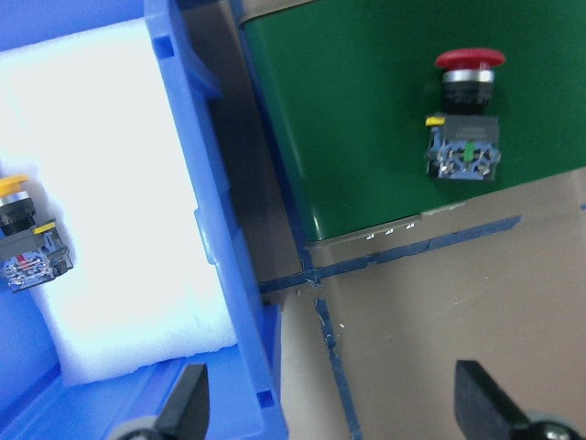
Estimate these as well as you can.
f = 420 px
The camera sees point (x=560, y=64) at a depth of 0.28 m.
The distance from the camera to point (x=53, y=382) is 0.34 m.
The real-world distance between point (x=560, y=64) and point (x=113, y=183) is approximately 0.32 m.
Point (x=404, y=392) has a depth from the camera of 0.38 m.
